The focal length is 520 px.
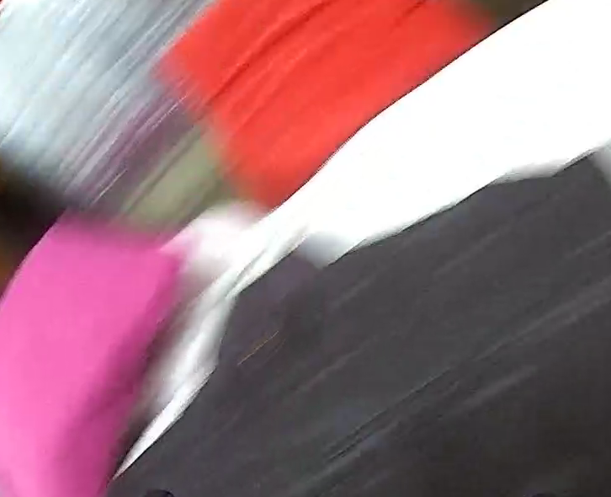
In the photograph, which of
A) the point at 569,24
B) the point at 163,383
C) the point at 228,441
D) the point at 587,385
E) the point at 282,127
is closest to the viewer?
the point at 587,385

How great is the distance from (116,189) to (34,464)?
0.65m

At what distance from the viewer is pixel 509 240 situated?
256 mm

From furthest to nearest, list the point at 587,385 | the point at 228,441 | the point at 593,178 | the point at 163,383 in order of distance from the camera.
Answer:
1. the point at 163,383
2. the point at 228,441
3. the point at 593,178
4. the point at 587,385

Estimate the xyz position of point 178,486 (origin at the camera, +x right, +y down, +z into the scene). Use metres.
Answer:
(-0.099, 0.175, 0.352)

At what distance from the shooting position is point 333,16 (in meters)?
0.66

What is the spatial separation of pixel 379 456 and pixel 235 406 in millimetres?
157

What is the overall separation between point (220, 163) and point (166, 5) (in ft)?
1.08

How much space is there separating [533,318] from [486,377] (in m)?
0.03

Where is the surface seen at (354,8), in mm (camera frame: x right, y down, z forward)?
(59, -328, 645)

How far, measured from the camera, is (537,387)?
0.19 meters

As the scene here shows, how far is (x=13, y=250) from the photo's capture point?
3.023 ft

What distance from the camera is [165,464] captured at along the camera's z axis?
0.39 meters

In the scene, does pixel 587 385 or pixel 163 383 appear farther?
pixel 163 383

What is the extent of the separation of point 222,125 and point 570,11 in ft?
1.68

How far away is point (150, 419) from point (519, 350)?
43.2 cm

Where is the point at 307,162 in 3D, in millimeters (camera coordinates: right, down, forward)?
(2, -110, 657)

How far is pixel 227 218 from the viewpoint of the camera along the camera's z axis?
27.68 inches

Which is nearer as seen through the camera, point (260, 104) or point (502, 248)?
point (502, 248)

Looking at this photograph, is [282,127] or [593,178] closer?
[593,178]

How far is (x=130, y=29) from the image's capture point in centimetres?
81.4

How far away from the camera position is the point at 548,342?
0.658ft

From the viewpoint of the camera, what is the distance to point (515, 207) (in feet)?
0.88
